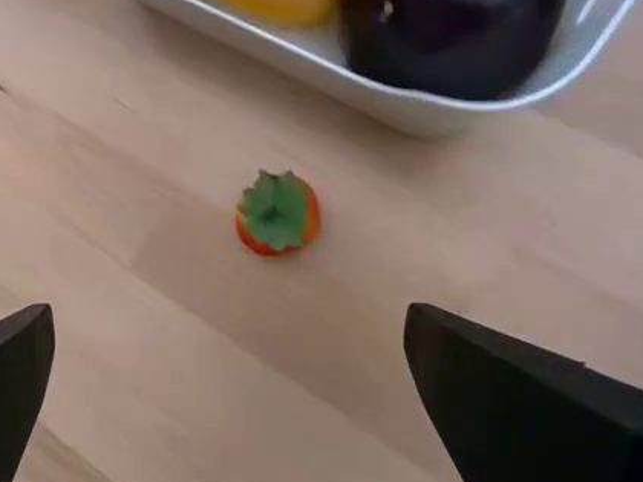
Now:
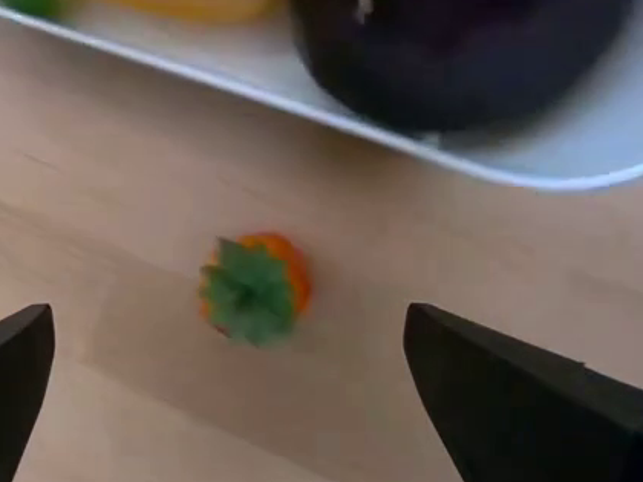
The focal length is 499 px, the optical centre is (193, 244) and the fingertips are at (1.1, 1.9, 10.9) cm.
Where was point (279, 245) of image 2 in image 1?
[304, 186]
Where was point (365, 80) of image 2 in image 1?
[381, 62]
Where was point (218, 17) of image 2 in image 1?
[291, 17]
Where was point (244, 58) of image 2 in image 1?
[301, 50]
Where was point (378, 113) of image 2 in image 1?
[389, 82]
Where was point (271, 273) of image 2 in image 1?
[294, 200]
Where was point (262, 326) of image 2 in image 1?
[280, 236]
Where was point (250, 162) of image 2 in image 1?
[291, 129]
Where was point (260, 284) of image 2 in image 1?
[284, 207]
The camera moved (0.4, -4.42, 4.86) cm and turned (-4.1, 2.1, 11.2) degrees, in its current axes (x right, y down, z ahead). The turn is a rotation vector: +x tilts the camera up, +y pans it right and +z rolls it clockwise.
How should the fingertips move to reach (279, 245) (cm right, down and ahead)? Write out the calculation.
In image 1: (304, 186)
Lens distortion: small
Corrected for the turn = (304, 186) rotated by (4.1, -2.1, -11.2) degrees = (269, 131)
Shift in y = 131 − 245 = -114 px
Pixels from centre = 131 − 244 = -113 px
Depth = (focal length × move down − pixels from centre × move ahead) ÷ shift = (499 × (-4.42) − (-113) × 4.86) ÷ (-114) = (-2205.58 − (-549.18)) ÷ (-114) = -1656.4 ÷ (-114) = 14.5 cm
Right of the camera = (x − centre x) × depth ÷ focal length = (279 − 193) × 14.5 ÷ 499 = 2.5 cm
Down from the camera = (y − centre y) × depth ÷ focal length = (245 − 244) × 14.5 ÷ 499 = 0.0 cm
From the fingertips = (right, down, depth) − fingertips = (2.5, 0.0, 14.5) − (1.1, 1.9, 10.9) = (1.4, -1.9, 3.6) cm
Would closing now pinch that exact spot? no
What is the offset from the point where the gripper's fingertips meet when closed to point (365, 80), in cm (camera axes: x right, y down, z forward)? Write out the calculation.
In image 1: (381, 62)
Lens distortion: small
Corrected for the turn = (381, 62) rotated by (4.1, -2.1, -11.2) degrees = (323, -9)
Shift in y = -9 − 80 = -89 px
Pixels from centre = -9 − 244 = -253 px
Depth = (focal length × move down − pixels from centre × move ahead) ÷ shift = (499 × (-4.42) − (-253) × 4.86) ÷ (-89) = (-2205.58 − (-1229.58)) ÷ (-89) = -976 ÷ (-89) = 11.0 cm
Right of the camera = (x − centre x) × depth ÷ focal length = (365 − 193) × 11.0 ÷ 499 = 3.8 cm
Down from the camera = (y − centre y) × depth ÷ focal length = (80 − 244) × 11.0 ÷ 499 = -3.6 cm
From the fingertips = (right, down, depth) − fingertips = (3.8, -3.6, 11.0) − (1.1, 1.9, 10.9) = (2.7, -5.5, 0.1) cm
Would closing now pinch that exact spot? no
